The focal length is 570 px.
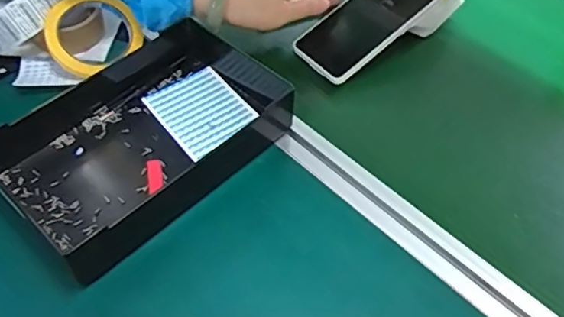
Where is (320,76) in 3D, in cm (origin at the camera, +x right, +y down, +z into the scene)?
(4.3, -9.1, 63.8)

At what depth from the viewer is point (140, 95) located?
0.593 meters

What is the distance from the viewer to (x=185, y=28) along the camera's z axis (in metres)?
0.609

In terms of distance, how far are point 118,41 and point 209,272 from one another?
32.5 cm

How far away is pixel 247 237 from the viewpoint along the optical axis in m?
0.500

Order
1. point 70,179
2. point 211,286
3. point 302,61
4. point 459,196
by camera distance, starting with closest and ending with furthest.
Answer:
point 211,286
point 70,179
point 459,196
point 302,61

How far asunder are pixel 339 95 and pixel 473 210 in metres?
0.183

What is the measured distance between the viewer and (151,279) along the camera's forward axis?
0.474 m

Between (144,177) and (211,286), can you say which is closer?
(211,286)

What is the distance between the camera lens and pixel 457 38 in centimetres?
77.7

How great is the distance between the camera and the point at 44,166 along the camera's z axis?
53.9 centimetres

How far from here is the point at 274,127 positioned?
1.804 ft

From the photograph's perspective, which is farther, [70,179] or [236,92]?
[236,92]

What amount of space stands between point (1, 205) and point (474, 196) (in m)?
0.458

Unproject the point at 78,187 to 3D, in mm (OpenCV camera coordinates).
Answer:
(-188, 27, 524)

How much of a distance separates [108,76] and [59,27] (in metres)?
0.101

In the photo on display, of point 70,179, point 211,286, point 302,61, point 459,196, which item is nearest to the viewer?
point 211,286

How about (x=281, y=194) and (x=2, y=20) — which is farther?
(x=2, y=20)

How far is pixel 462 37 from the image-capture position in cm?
78.8

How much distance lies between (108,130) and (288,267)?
0.766 feet

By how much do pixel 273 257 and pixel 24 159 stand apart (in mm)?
257

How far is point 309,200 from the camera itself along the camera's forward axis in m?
0.522

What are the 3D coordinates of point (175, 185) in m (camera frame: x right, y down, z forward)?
(-0.089, 0.022, 0.478)
